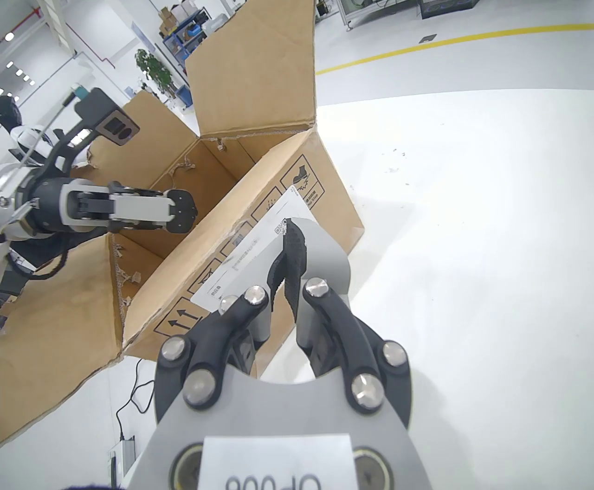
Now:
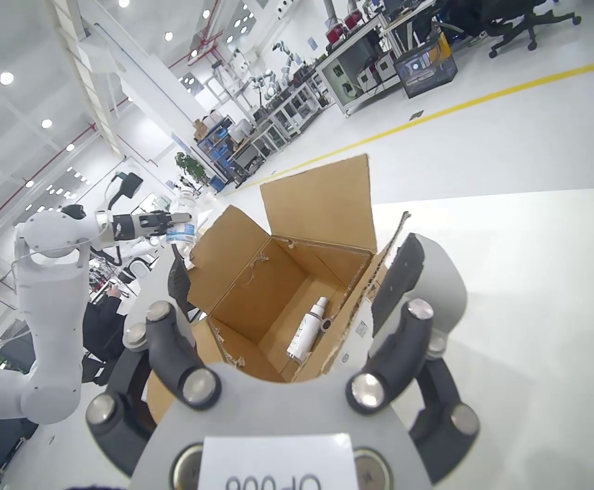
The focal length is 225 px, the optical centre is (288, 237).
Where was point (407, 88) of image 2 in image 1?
[422, 6]
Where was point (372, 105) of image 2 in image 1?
[380, 20]
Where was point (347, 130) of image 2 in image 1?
[345, 46]
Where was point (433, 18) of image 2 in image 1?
out of view
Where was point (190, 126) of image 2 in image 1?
[155, 16]
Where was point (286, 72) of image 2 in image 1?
out of view
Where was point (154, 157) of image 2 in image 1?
[111, 55]
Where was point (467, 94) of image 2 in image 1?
[488, 25]
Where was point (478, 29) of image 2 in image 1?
out of view
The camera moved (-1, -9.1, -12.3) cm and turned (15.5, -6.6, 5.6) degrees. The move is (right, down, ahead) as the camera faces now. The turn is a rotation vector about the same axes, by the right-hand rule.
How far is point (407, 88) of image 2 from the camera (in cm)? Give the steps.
In image 1: (422, 6)
Lens distortion: too large to triangulate
Depth ≈ 236.8 cm
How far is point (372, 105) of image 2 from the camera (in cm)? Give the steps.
In image 1: (380, 20)
Lens distortion: too large to triangulate
Depth ≈ 310.6 cm
